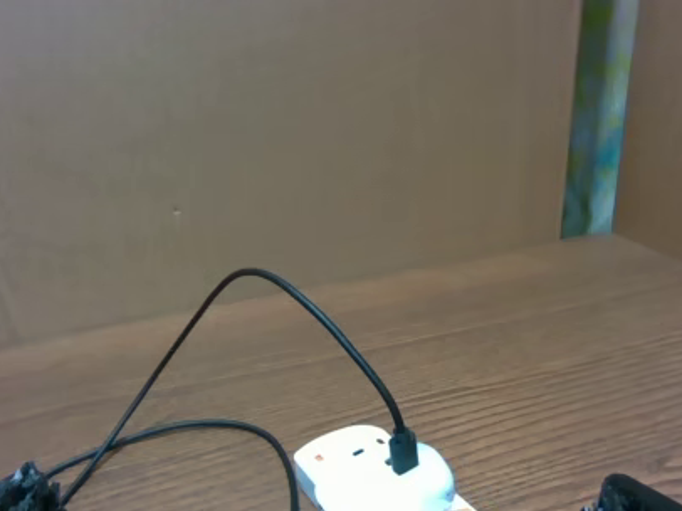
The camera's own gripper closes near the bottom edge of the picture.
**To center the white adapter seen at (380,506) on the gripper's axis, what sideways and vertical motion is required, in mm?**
22 millimeters to the right / 129 millimeters down.

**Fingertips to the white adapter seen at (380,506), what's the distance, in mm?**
About 182 millimeters.

